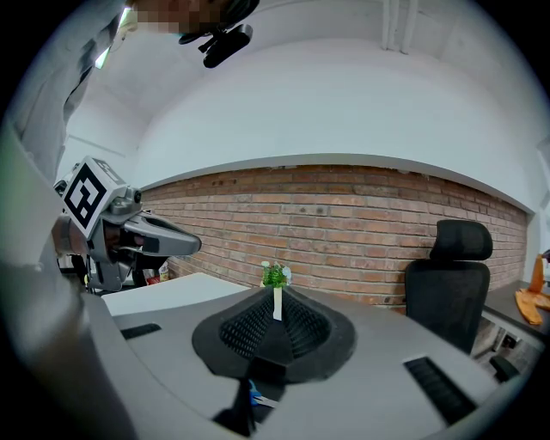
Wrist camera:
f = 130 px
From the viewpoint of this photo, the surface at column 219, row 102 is 85.0 cm away.
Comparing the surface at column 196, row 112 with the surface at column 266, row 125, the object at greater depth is the surface at column 196, row 112.
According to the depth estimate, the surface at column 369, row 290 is 51.3 cm from the camera.
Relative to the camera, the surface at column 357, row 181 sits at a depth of 59.7 cm.
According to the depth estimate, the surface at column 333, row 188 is 63.4 cm from the camera.
